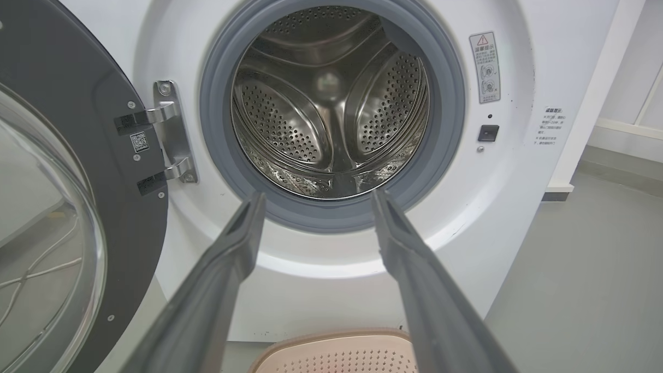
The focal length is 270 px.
The camera is separated from the drum at [331, 102] by 69.7 cm.
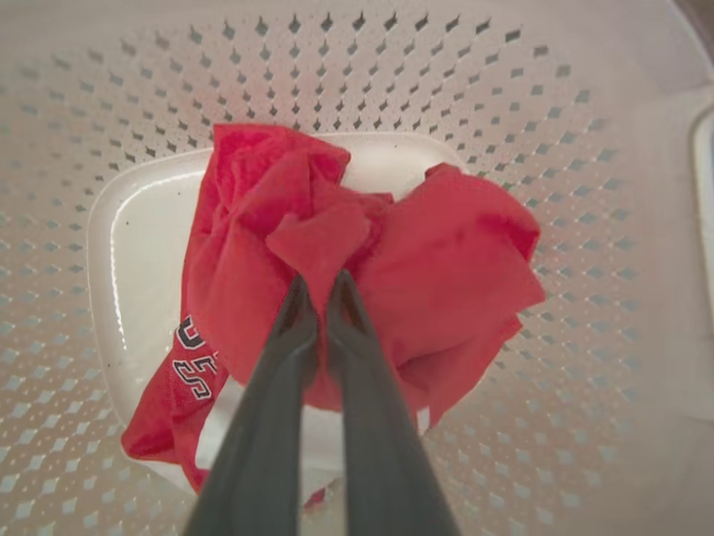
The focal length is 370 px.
The camera is separated from the basket at [377, 83] by 16.8 cm.
